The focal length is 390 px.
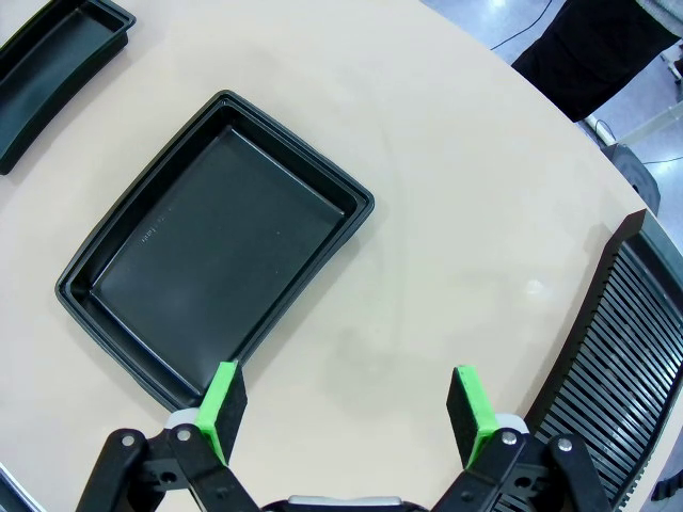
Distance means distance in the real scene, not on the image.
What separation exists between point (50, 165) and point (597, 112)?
210.4 centimetres

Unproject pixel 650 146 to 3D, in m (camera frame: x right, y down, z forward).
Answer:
(1.542, -0.600, 1.388)

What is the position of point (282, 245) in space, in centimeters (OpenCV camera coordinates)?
(-4.2, -1.5, 26.9)

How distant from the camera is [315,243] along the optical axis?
0.894 feet

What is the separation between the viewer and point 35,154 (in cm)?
24.8

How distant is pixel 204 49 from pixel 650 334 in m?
0.50

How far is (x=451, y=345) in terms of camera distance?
0.913 ft

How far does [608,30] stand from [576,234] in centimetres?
66.1

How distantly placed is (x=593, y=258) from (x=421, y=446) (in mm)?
239

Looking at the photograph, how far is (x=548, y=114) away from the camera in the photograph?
33.2 centimetres

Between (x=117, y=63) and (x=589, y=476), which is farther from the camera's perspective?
(x=117, y=63)

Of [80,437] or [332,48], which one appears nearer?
[80,437]

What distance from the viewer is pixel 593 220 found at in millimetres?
321

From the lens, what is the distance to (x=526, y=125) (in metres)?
0.32

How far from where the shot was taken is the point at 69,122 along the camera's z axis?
0.26 m

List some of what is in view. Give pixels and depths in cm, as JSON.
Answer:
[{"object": "rack", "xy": [629, 341], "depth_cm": 28.2}]

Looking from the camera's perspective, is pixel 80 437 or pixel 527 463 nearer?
pixel 527 463

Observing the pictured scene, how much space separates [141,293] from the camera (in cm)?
24.7
